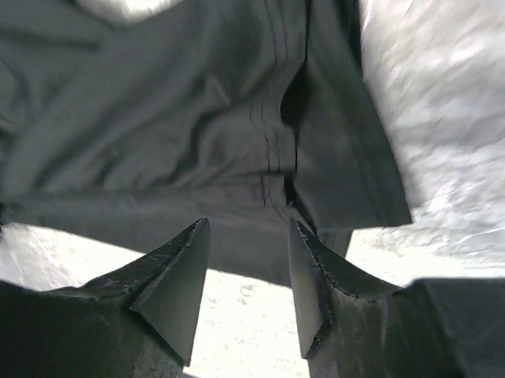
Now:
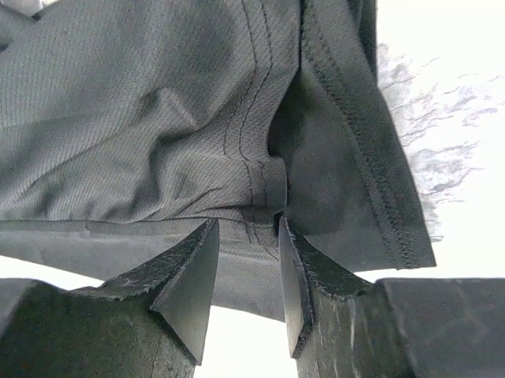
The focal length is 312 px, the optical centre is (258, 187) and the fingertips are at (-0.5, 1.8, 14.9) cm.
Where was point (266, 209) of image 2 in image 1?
[279, 175]
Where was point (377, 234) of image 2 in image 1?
[365, 195]
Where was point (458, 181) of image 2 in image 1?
[430, 152]
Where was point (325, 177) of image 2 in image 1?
[325, 148]
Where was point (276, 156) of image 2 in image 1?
[288, 128]
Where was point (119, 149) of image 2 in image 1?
[170, 124]
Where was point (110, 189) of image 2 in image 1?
[156, 161]
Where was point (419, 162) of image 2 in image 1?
[400, 136]
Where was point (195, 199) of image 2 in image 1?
[224, 167]
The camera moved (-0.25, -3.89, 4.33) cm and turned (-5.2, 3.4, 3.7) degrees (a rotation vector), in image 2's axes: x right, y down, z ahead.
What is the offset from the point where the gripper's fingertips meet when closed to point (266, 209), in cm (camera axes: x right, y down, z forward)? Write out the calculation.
Same point in image 1: (279, 175)
Lens distortion: small
Without the rotation = (279, 175) rotated by (5.2, -3.4, -3.7) degrees = (259, 146)
Disparity in y = 146 − 209 = -63 px
Pixels from centre = 146 − 187 = -41 px
Depth = (focal length × move down − pixels from centre × move ahead) / disparity = (312 × (-3.89) − (-41) × 4.33) / (-63) = (-1213.68 − (-177.53)) / (-63) = -1036.15 / (-63) = 16.4 cm
Right of the camera = (x − centre x) × depth / focal length = (266 − 258) × 16.4 / 312 = 0.4 cm
Down from the camera = (y − centre y) × depth / focal length = (209 − 187) × 16.4 / 312 = 1.2 cm
From the fingertips = (right, down, depth) − fingertips = (0.4, 1.2, 16.4) − (-0.5, 1.8, 14.9) = (0.9, -0.6, 1.5) cm
Between the fingers? maybe
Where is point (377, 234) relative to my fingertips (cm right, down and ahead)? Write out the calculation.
Same point in image 1: (365, 195)
Lens distortion: small
Without the rotation = (365, 195) rotated by (5.2, -3.4, -3.7) degrees = (344, 161)
Disparity in y = 161 − 234 = -73 px
Pixels from centre = 161 − 187 = -26 px
Depth = (focal length × move down − pixels from centre × move ahead) / disparity = (312 × (-3.89) − (-26) × 4.33) / (-73) = (-1213.68 − (-112.58)) / (-73) = -1101.1 / (-73) = 15.1 cm
Right of the camera = (x − centre x) × depth / focal length = (377 − 258) × 15.1 / 312 = 5.8 cm
Down from the camera = (y − centre y) × depth / focal length = (234 − 187) × 15.1 / 312 = 2.3 cm
From the fingertips = (right, down, depth) − fingertips = (5.8, 2.3, 15.1) − (-0.5, 1.8, 14.9) = (6.3, 0.5, 0.2) cm
Between the fingers? no
